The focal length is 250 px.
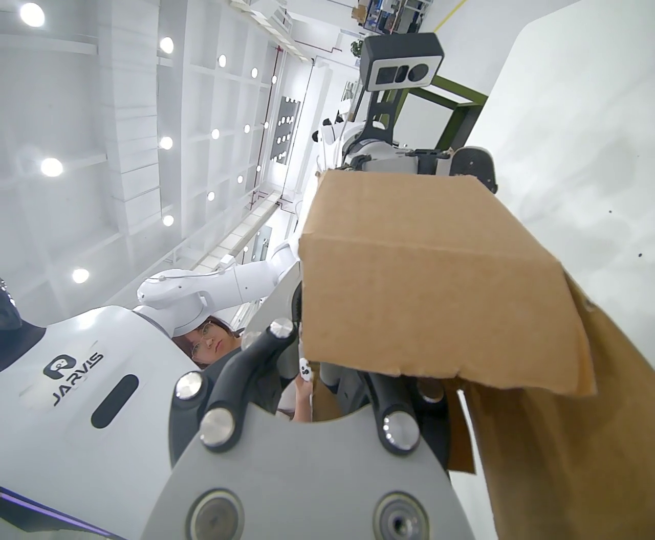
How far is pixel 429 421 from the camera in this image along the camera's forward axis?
0.06 m

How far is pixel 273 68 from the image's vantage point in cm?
595.2

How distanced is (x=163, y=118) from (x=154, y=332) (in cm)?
489.7

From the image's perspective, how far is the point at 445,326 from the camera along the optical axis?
0.06 metres

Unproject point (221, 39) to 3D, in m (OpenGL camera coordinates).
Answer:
(-1.712, 3.886, -4.157)

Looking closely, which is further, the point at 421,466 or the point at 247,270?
the point at 247,270

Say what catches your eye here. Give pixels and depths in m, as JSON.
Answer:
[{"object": "carton", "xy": [434, 286], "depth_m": 0.065}]

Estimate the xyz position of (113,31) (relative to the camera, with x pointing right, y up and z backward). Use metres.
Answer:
(-2.498, 2.753, -2.691)

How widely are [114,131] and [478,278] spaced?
458.1 cm

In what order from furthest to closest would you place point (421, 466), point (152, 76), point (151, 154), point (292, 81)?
point (292, 81) → point (151, 154) → point (152, 76) → point (421, 466)

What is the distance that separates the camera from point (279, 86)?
6137 millimetres

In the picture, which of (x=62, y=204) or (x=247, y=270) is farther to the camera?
(x=62, y=204)

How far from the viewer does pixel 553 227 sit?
259 mm

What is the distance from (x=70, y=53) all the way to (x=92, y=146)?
1065mm

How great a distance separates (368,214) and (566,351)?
0.219 feet

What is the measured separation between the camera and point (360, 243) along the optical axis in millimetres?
72

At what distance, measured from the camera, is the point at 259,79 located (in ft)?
18.19

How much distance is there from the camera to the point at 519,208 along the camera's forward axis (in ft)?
1.05
